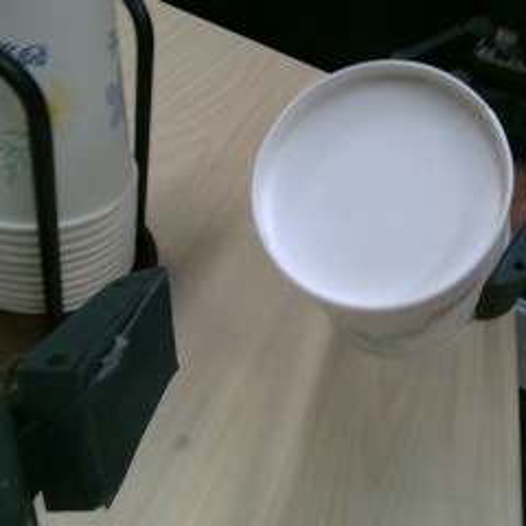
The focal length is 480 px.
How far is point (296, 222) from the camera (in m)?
0.105
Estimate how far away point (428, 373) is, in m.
0.254
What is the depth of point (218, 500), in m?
0.181
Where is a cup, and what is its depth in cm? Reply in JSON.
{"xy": [382, 180], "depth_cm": 10.1}
